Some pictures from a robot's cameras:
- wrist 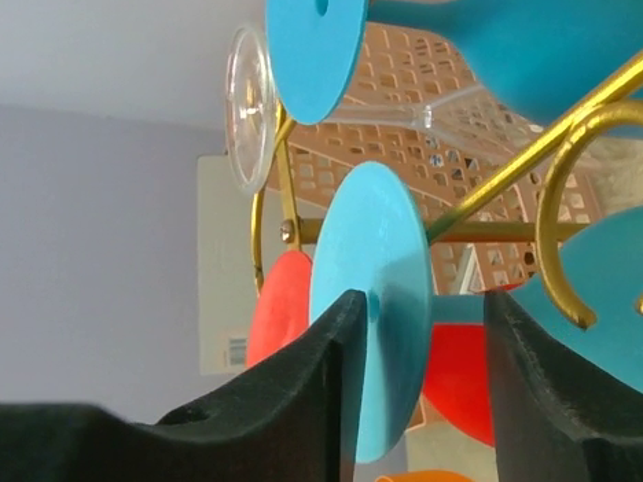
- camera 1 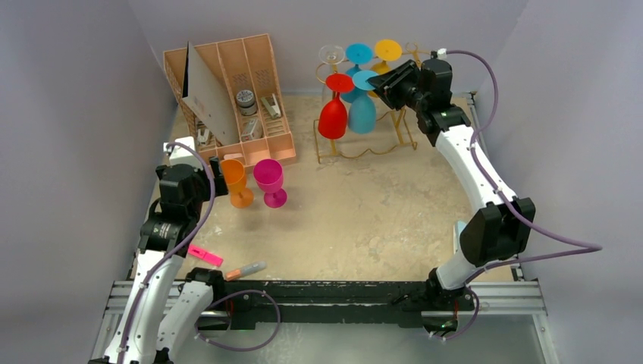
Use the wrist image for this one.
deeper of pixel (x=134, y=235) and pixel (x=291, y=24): pixel (x=134, y=235)
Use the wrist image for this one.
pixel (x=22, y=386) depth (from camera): 75.1 cm
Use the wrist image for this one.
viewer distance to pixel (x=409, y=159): 56.9 cm
